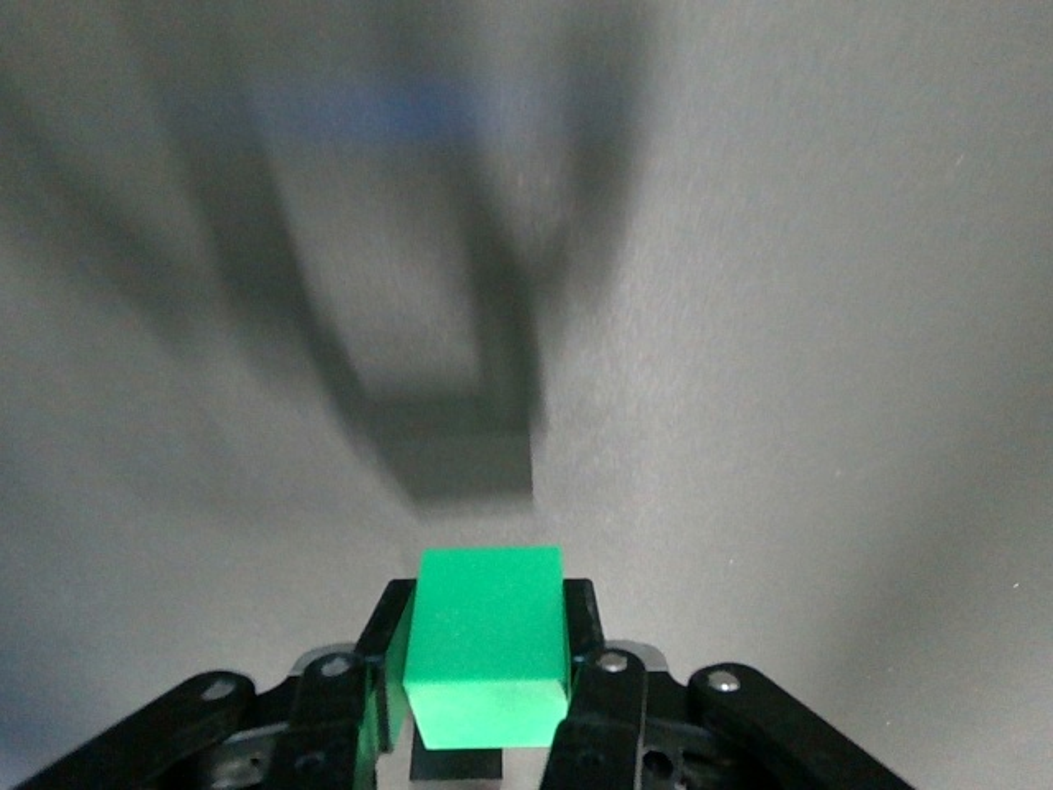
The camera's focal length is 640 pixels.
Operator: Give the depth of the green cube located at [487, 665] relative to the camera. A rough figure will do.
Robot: 13 cm.
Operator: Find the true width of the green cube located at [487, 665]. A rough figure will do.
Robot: 3 cm.
